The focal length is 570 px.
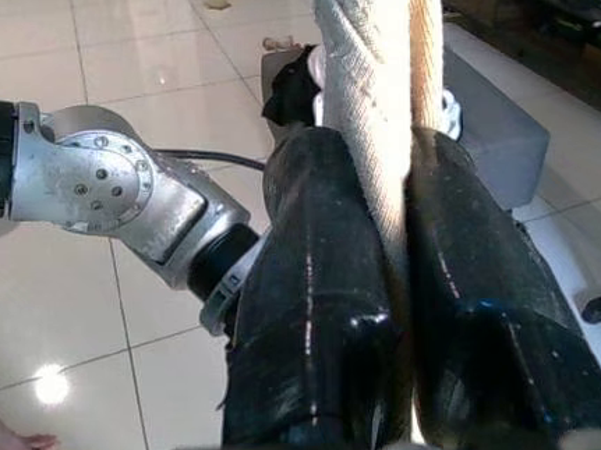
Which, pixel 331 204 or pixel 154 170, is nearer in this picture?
pixel 331 204

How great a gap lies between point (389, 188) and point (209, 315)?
0.258 meters

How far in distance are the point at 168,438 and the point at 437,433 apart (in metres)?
0.990

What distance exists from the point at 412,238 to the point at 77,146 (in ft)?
0.836

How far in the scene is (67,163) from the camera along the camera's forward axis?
28.2cm

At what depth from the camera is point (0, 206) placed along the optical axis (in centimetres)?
27.8

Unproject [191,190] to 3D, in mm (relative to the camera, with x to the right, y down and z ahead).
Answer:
(-60, -20, 314)

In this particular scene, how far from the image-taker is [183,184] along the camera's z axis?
0.312m

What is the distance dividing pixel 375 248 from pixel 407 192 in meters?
0.011

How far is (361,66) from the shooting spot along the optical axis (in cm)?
6.7

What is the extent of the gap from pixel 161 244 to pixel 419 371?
26.5 centimetres

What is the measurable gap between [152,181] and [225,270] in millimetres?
62

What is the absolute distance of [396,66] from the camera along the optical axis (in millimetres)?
67

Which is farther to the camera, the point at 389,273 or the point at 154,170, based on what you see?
the point at 154,170

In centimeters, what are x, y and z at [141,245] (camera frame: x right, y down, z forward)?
(-8.7, 1.1, 31.7)

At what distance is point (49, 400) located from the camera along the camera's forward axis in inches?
40.19

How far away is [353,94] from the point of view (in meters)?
0.067

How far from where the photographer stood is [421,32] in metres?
0.080

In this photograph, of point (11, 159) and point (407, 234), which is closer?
point (407, 234)

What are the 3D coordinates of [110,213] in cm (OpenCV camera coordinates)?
(-9.8, -0.6, 30.0)

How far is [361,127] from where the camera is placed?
67 mm
